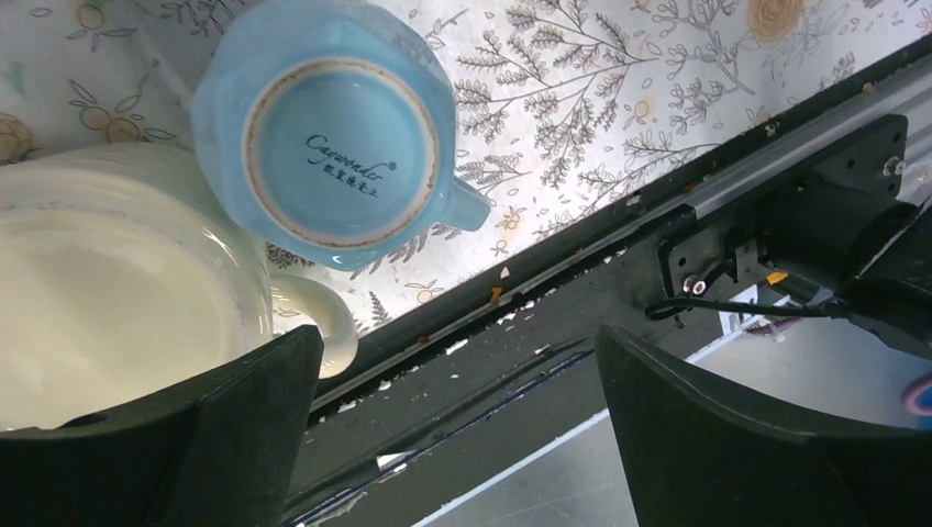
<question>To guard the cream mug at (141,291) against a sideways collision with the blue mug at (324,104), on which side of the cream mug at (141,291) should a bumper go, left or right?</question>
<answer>right</answer>
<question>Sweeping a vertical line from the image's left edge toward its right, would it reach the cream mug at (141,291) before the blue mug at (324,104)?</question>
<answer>yes</answer>
